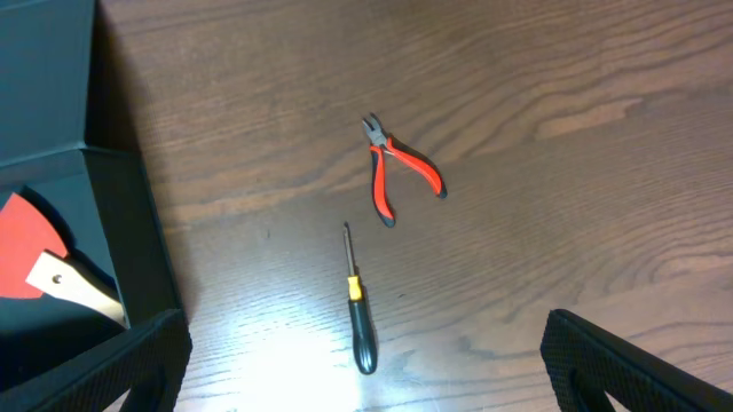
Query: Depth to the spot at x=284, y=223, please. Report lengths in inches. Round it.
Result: 15 inches
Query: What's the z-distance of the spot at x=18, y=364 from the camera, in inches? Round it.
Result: 14 inches
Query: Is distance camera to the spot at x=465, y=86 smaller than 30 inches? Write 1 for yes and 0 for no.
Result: 1
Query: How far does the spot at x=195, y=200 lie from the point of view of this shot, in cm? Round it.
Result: 37 centimetres
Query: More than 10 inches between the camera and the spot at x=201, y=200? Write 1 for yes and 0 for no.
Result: 1
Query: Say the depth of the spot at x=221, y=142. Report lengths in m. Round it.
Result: 0.37 metres
